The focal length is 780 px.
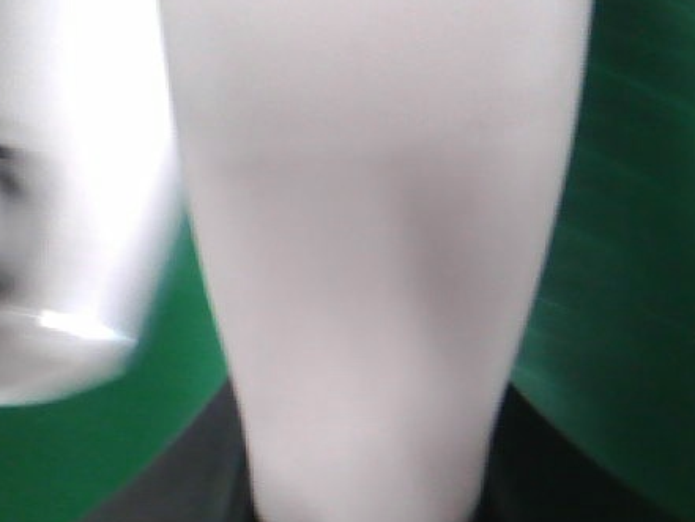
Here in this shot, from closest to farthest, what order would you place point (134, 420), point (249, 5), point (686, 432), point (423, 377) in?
point (249, 5) < point (423, 377) < point (686, 432) < point (134, 420)

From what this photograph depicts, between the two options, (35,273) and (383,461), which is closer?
(383,461)

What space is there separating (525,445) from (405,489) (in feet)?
0.061

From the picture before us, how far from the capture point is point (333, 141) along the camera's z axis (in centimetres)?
7.4

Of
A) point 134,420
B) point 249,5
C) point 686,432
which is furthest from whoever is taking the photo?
point 134,420

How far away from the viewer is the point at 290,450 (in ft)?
0.275

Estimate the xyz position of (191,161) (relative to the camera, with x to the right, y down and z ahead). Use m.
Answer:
(-0.016, -0.010, 0.080)

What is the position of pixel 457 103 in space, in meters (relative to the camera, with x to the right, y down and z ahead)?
(0.011, -0.015, 0.073)

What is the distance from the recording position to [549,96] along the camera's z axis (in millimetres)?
83

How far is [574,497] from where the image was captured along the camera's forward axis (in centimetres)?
8.0

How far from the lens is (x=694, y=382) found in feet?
0.735

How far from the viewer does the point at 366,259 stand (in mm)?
77

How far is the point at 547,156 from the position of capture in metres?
0.083

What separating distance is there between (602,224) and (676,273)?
0.96 inches

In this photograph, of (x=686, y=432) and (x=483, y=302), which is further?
(x=686, y=432)

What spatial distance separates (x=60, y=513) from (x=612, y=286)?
18.5 cm

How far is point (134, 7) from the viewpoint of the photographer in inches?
8.29

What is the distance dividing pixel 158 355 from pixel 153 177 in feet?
0.188

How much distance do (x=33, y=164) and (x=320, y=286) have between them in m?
0.173

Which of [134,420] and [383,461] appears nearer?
[383,461]

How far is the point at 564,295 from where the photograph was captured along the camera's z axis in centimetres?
22.2

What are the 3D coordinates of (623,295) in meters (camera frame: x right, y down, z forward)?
(0.077, 0.009, 0.219)

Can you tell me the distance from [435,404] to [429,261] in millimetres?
21
